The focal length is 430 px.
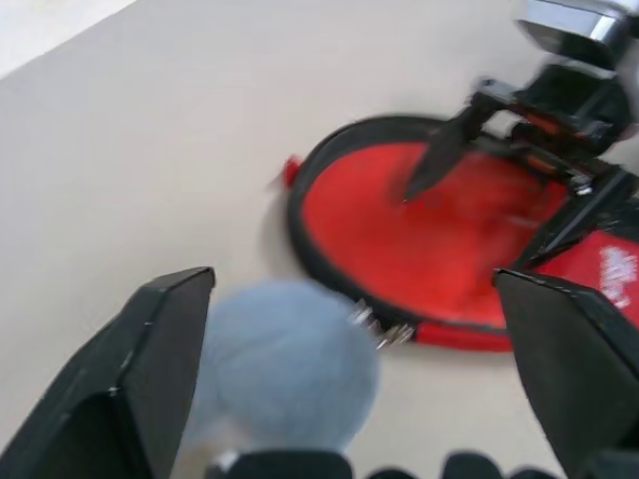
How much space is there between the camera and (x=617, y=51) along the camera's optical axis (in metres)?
0.198

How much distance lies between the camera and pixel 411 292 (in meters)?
0.234

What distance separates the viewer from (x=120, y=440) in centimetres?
6.2

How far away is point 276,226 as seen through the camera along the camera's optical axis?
0.279 meters

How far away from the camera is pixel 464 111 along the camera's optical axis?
0.902 ft

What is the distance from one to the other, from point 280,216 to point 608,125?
195 mm

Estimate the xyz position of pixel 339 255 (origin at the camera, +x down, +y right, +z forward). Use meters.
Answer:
(0.009, 0.012, 0.250)

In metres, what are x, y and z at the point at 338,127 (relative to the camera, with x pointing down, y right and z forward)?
(-0.091, 0.015, 0.349)

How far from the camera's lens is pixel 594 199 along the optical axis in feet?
0.720

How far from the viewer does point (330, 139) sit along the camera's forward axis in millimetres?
315

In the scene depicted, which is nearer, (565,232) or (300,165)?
(565,232)

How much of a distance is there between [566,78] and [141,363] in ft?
0.829

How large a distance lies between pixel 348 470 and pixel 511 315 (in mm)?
61

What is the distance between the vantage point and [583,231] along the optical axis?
0.721ft

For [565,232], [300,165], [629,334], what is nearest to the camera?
[629,334]

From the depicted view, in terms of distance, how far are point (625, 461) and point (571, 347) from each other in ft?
0.080

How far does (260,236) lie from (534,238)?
6.28 inches

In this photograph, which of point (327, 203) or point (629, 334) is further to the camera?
point (327, 203)

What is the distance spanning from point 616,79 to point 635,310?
119 millimetres

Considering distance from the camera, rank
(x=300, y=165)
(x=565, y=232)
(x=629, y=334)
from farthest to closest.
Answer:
(x=300, y=165) > (x=565, y=232) > (x=629, y=334)

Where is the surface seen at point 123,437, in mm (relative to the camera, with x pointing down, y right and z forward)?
(29, -29, 61)

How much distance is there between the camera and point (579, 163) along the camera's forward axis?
9.31 inches

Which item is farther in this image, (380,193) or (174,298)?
(380,193)
